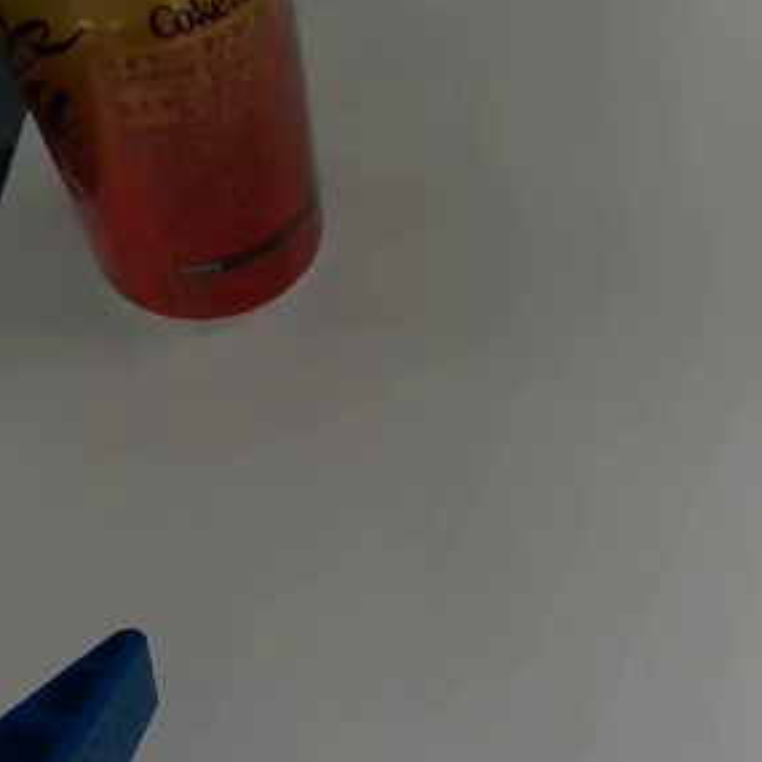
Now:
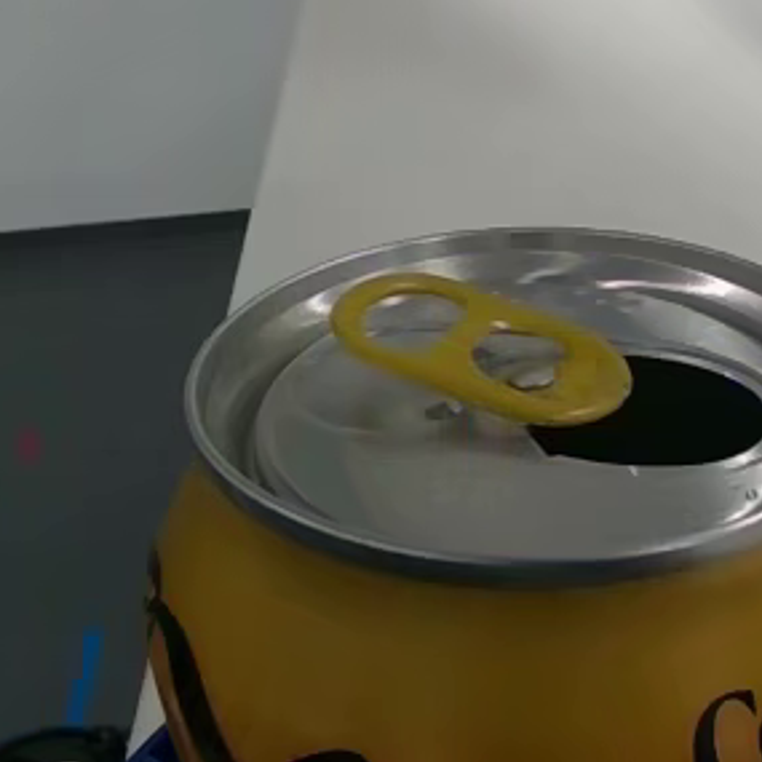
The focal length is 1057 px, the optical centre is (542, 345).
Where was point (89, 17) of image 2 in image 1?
out of view
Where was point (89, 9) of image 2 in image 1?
out of view
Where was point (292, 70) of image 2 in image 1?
out of view
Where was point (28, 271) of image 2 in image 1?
out of view
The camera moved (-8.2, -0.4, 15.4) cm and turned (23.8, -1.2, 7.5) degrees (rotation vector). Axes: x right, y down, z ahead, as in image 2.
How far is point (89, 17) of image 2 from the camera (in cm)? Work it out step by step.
Same point in image 1: out of view, so can't triangulate
Estimated depth ≈ 193.6 cm
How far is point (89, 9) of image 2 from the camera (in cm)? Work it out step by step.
Same point in image 1: out of view, so can't triangulate
Estimated depth ≈ 192.5 cm
